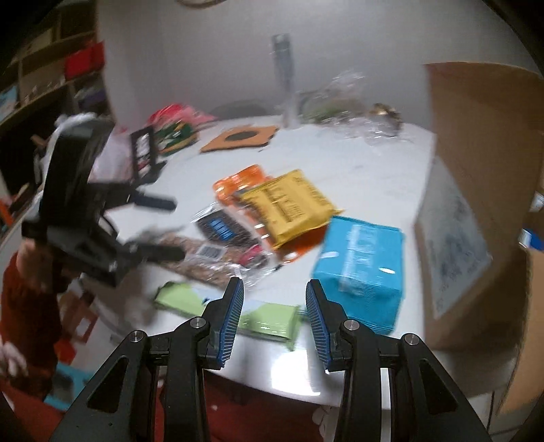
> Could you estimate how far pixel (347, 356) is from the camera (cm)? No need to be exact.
About 6 centimeters.
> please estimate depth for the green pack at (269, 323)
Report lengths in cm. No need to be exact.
About 14 centimeters.
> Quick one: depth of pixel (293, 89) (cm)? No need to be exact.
About 49 centimeters.
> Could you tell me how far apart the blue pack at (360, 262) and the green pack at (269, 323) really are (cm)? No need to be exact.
About 8 centimeters.
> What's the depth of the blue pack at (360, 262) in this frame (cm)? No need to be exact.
About 14 centimeters.
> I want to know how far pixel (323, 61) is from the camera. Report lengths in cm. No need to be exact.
About 82 centimeters.
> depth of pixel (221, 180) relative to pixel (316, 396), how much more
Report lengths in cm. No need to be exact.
About 20 centimeters.
